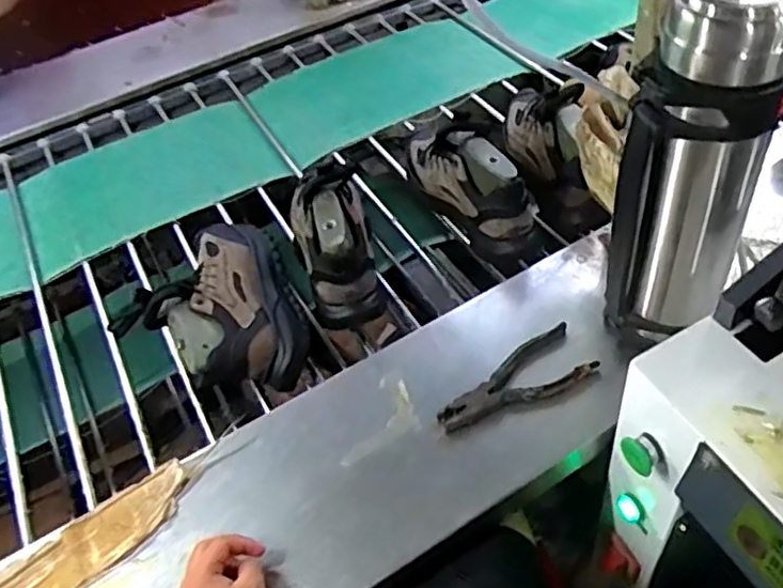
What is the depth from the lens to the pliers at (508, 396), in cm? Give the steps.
Edges: (436, 416), (564, 338)
Physical size across the line of sight: about 16.8 cm
Size in the image = sqrt((564 - 436)^2 + (416 - 338)^2) = 150 px
Focal length: about 670 px
Depth = focal length * physical size / size in the image = 670 * 16.8 / 150 = 75.0 cm
